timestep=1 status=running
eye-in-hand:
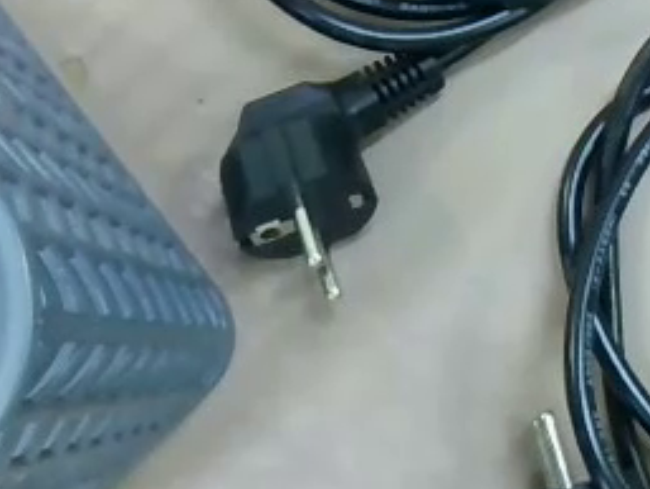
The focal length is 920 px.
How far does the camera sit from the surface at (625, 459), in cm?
It's 21.8 cm away.
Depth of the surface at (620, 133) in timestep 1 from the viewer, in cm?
It's 22.4 cm away.
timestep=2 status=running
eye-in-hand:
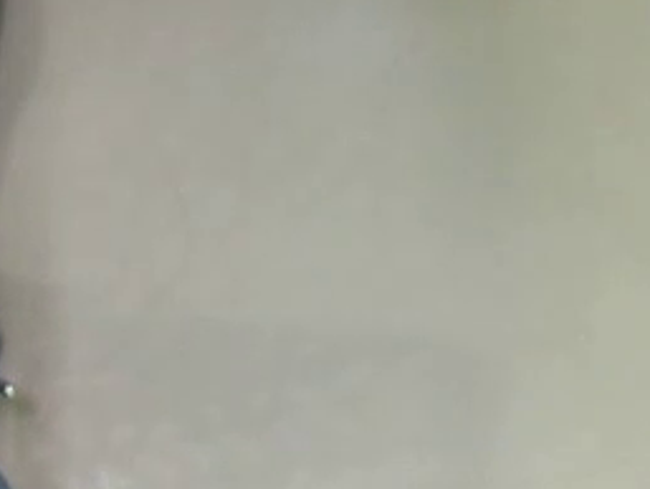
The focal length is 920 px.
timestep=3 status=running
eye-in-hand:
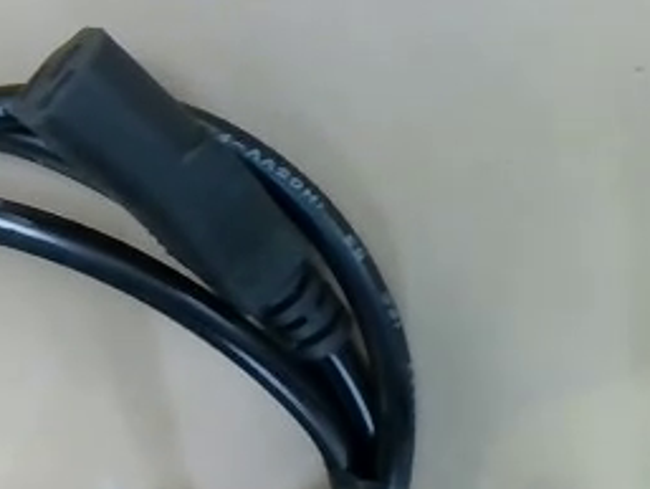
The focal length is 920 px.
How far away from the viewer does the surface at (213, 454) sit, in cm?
Around 17.0 cm.
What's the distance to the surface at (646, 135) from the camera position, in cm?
I'd estimate 14.5 cm.
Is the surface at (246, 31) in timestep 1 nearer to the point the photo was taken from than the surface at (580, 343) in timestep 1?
Nope.
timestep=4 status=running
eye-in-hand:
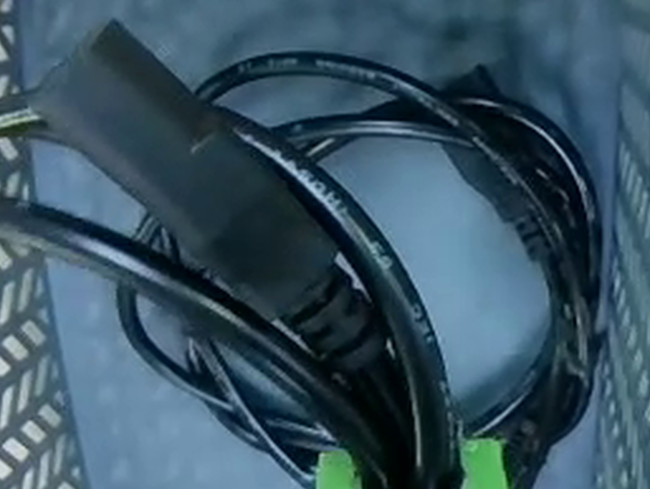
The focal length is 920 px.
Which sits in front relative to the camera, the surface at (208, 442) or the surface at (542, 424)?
The surface at (542, 424) sits closer.
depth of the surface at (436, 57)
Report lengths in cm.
27.4 cm or so.
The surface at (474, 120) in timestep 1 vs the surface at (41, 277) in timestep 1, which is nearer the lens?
That's the surface at (41, 277) in timestep 1.
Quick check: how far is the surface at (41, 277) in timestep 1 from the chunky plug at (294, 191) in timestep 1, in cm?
Close to 9.5 cm.
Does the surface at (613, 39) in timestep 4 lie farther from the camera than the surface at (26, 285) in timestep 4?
Nope.
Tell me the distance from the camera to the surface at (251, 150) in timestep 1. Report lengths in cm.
The camera is 22.6 cm from the surface at (251, 150) in timestep 1.
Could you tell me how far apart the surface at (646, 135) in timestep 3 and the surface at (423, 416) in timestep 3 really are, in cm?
I get 6.4 cm.
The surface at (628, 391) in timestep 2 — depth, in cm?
I'd estimate 28.6 cm.
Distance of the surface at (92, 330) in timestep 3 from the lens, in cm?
Roughly 16.2 cm from the viewpoint.
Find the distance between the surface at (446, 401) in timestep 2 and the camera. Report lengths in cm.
Around 29.0 cm.
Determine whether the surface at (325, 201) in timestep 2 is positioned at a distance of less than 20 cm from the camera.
Nope.
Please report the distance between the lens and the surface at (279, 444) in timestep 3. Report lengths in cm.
That's 16.8 cm.
